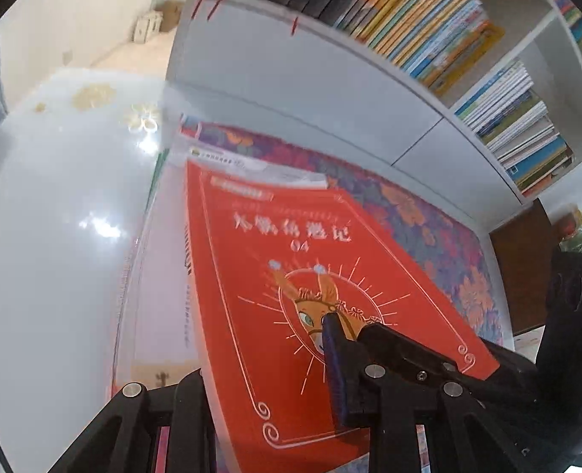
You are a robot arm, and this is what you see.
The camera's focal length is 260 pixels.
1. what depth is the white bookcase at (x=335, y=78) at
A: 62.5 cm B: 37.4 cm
B
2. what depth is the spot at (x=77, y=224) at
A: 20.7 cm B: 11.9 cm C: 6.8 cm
A
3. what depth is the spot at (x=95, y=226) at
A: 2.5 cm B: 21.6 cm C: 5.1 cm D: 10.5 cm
B
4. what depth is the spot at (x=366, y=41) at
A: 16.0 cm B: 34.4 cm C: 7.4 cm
B
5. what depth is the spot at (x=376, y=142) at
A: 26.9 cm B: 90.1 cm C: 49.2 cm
C
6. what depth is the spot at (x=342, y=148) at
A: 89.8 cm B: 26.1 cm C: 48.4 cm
C
